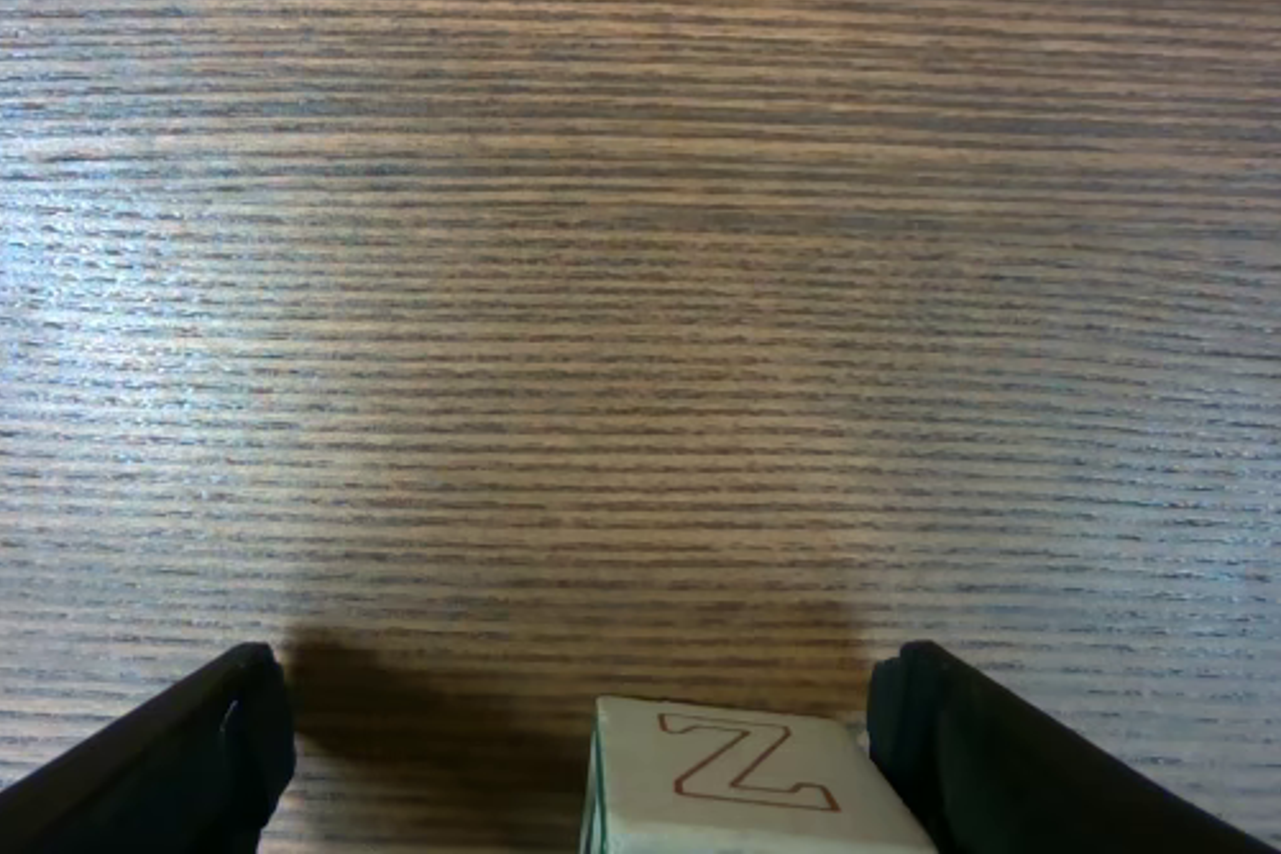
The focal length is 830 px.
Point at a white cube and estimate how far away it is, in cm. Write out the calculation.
Location: (719, 781)
Edges: (591, 776), (880, 776)
Size in pixels = 880 - 591 = 289 px
Real size ≈ 3.1 cm
Depth = focal length · real size / size in pixels = 830 · 3.1 / 289 = 8.9 cm
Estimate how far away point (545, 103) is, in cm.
10.0
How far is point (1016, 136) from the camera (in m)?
0.10
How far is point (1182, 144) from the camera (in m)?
0.10
